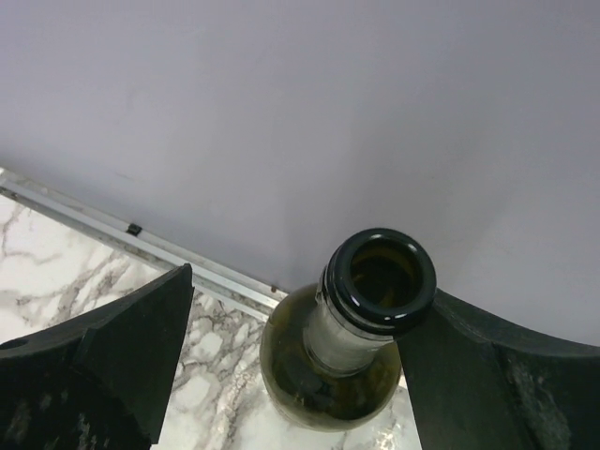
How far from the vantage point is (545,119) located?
14.5cm

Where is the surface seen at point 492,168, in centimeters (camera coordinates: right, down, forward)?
(9.1, -2.8, 17.5)

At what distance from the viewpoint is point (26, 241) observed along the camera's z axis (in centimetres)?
38.9

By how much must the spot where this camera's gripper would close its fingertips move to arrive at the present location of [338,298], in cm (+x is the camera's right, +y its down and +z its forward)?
(1.6, 0.0, -5.0)

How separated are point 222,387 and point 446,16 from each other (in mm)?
332

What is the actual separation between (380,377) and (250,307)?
0.24 m

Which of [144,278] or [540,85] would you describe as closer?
[540,85]

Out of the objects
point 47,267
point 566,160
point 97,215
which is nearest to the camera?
point 566,160

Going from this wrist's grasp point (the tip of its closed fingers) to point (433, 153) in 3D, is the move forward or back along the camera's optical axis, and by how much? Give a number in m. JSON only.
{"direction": "forward", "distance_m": 0.032}

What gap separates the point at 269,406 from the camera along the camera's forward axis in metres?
0.34

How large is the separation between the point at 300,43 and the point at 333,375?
0.474ft

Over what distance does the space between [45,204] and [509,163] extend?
1.537ft

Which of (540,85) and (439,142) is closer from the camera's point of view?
(540,85)

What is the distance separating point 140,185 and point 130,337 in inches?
10.96

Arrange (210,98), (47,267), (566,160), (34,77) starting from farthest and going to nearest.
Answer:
(47,267) → (34,77) → (210,98) → (566,160)

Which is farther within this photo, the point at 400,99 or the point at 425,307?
the point at 400,99

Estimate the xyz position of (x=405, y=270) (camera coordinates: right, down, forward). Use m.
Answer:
(0.030, 0.012, 0.107)

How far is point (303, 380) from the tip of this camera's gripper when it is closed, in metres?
0.05

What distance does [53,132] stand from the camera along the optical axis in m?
0.33

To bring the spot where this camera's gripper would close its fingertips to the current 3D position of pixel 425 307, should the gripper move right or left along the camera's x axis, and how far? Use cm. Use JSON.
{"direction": "right", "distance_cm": 3.8}

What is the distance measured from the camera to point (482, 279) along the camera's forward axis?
25.6 cm

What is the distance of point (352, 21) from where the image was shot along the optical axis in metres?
0.14

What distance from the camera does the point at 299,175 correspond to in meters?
0.24

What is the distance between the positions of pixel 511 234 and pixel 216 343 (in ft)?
0.90

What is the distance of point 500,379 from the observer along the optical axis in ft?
0.21

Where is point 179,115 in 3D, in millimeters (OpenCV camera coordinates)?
(-80, -72, 236)

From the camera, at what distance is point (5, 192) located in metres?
0.42
